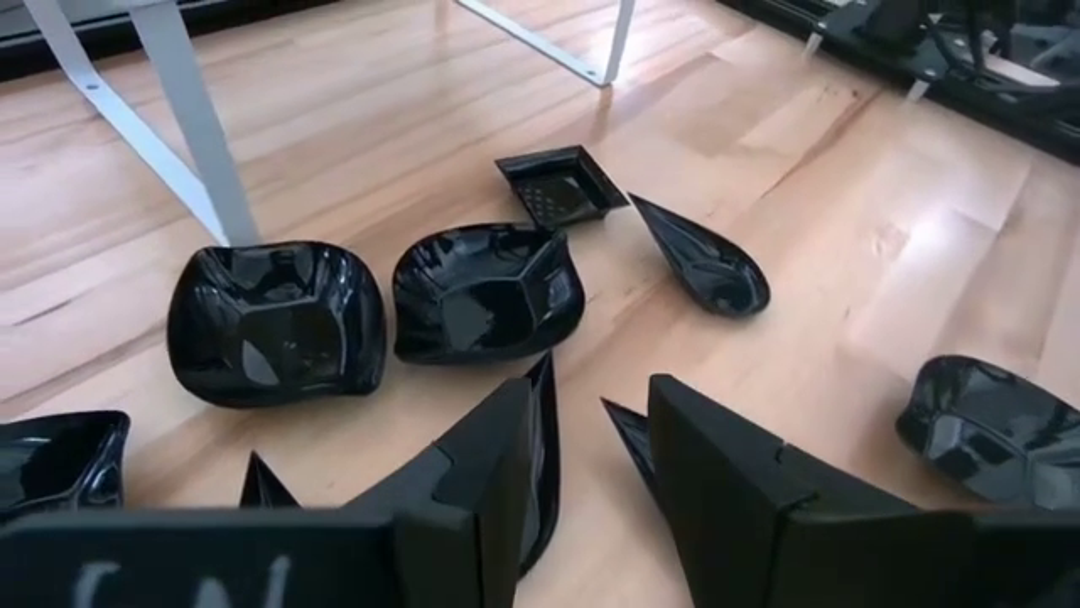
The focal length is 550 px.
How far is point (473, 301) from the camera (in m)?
0.270
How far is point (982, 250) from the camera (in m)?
0.379
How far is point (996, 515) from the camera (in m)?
0.035
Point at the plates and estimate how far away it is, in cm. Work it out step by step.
Pixel: (490, 289)
Opposite edges: (393, 296), (582, 290)
Size in the image = √((582 − 393)² + (296 − 290)²) = 189 px
Real size ≈ 9.0 cm
Distance = focal length × real size / size in the image = 550 × 9.0 / 189 = 26.2 cm
